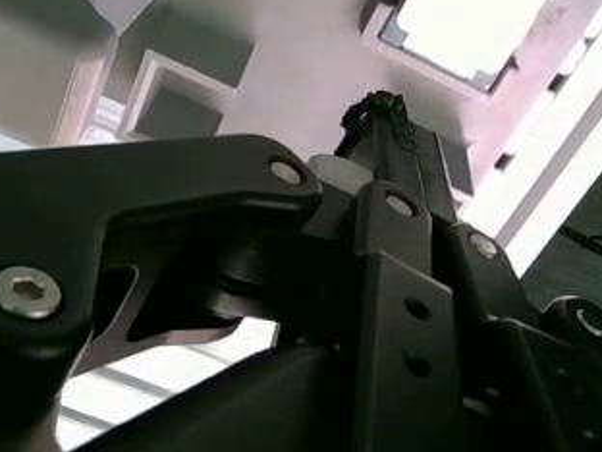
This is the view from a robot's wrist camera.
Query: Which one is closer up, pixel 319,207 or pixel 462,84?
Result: pixel 319,207
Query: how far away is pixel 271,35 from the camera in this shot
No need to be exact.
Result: around 289 mm
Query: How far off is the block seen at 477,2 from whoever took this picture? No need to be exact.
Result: around 259 mm
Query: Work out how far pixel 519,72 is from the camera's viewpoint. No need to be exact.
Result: around 287 mm
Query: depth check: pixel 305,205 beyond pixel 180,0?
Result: no
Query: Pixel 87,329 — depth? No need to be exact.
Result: around 78 mm
